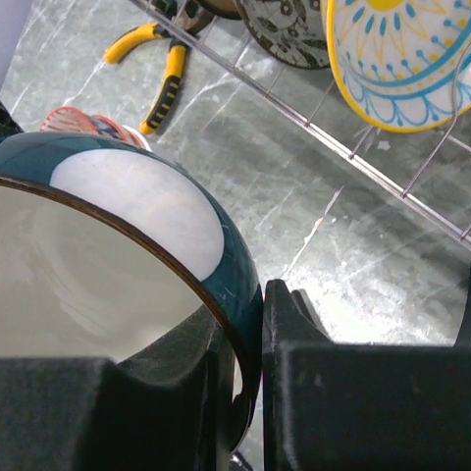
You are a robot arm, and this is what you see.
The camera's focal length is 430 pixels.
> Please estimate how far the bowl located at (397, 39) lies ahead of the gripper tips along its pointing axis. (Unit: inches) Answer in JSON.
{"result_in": 4.7}
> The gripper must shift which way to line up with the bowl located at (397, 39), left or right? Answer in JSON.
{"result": "right"}
